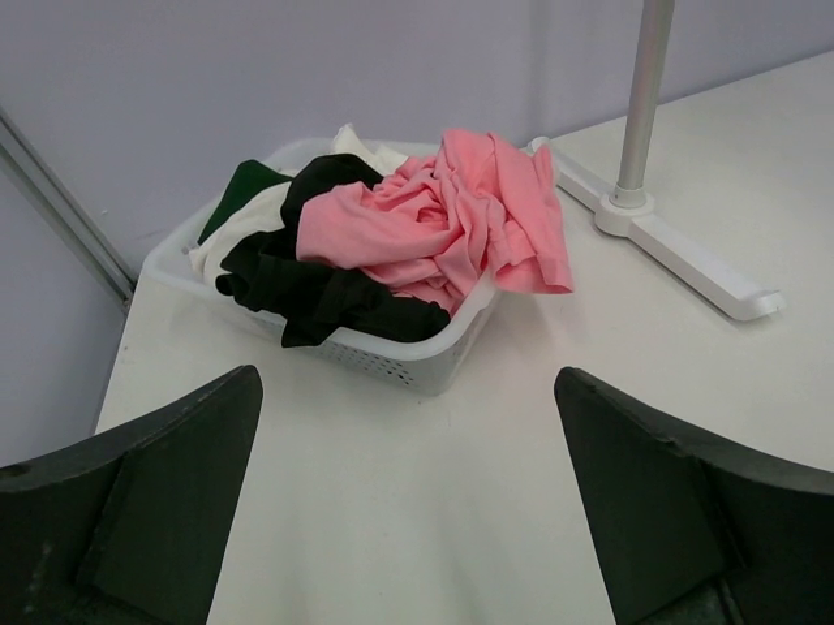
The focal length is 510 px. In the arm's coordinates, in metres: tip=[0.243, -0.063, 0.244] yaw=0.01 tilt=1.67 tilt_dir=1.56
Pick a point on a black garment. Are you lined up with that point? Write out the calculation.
Black garment: pixel (319, 298)
Where the gripper would land if lowered vertically: (497, 621)
Error right in the picture: about -0.088 m
Error up in the picture: about 0.163 m
Picture right, in the arm's axes = (cos(yaw), sin(yaw)) = (cos(0.01), sin(0.01)) = (1.000, 0.010)
Picture up, in the arm's axes = (-sin(yaw), cos(yaw)) = (-0.010, 1.000)
Move = error right * picture right + error up * picture up = -0.088 * (1.000, 0.010) + 0.163 * (-0.010, 1.000) = (-0.090, 0.162) m
Target = tip + move = (0.243, -0.063) + (-0.090, 0.162) = (0.153, 0.099) m
Distance to move = sqrt((-0.090)^2 + 0.162^2) = 0.185 m
Lined up (within 0.02 m)? 0.185 >= 0.02, so no
